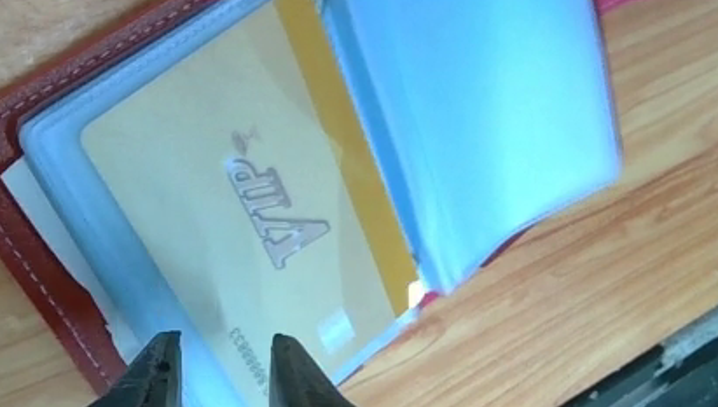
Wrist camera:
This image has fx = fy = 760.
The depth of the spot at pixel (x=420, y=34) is 17 centimetres.
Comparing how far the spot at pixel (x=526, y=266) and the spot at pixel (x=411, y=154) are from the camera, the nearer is the spot at pixel (x=411, y=154).
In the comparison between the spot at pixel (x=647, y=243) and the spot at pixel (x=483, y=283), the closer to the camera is the spot at pixel (x=483, y=283).
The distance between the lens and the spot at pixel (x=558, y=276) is 24 centimetres.
